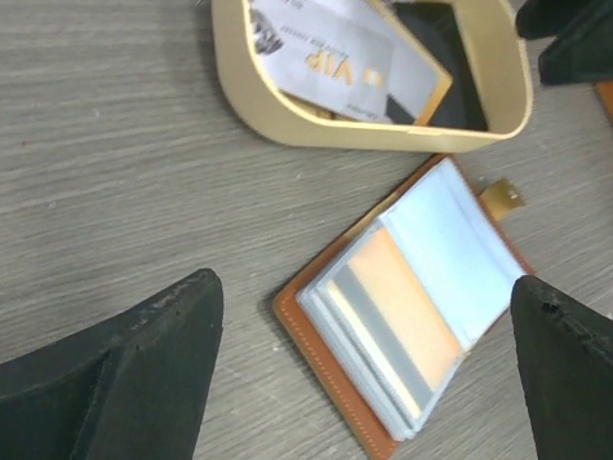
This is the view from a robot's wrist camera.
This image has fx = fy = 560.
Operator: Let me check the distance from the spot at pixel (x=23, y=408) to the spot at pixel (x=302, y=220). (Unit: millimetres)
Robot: 216 mm
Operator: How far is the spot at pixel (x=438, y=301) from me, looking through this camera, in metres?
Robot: 0.301 m
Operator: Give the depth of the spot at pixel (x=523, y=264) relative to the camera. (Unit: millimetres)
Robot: 351 mm
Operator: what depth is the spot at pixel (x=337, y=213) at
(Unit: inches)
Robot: 11.5 in
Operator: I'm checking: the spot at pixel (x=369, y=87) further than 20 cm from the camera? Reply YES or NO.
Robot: YES
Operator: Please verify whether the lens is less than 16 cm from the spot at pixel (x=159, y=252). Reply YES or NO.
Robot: NO
